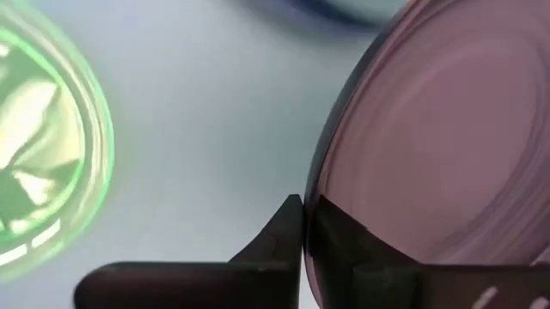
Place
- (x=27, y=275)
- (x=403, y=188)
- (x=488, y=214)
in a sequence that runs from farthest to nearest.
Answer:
1. (x=27, y=275)
2. (x=488, y=214)
3. (x=403, y=188)

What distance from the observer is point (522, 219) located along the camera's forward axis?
0.149 metres

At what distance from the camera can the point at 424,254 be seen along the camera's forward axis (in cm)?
13.9

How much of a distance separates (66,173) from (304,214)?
0.147 metres

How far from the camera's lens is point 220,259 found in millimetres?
207

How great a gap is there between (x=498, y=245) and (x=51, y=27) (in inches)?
10.35

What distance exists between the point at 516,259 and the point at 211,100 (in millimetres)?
200

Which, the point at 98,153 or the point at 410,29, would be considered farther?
the point at 98,153

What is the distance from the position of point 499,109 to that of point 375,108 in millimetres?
66

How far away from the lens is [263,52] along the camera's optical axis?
7.11 inches

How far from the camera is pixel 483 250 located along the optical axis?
14.9 cm

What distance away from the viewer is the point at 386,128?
0.355 ft

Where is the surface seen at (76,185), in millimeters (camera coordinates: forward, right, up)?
(162, -118, -17)

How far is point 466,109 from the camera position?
11.7 cm

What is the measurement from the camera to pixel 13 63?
13.9 cm

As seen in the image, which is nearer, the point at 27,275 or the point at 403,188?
the point at 403,188

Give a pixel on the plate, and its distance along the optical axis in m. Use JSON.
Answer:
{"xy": [447, 146], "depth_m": 0.121}

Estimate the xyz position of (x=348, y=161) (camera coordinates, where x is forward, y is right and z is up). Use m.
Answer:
(0.107, 0.027, -0.002)
